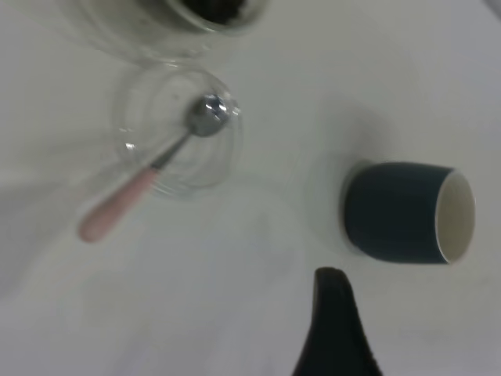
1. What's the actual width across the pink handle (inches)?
0.5 in or so.
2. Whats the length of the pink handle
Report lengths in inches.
Somewhere around 2.4 in.
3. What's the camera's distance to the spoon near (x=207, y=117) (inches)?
Depth: 13.2 in.
